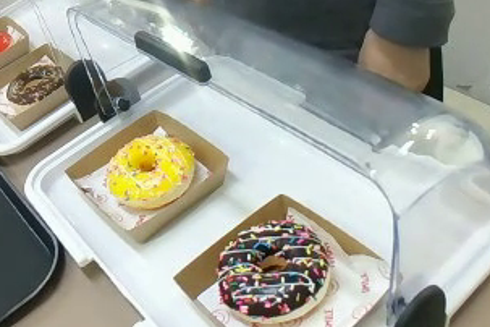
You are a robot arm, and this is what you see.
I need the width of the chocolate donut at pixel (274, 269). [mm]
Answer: 88 mm
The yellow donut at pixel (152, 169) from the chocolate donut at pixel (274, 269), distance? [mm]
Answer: 200 mm
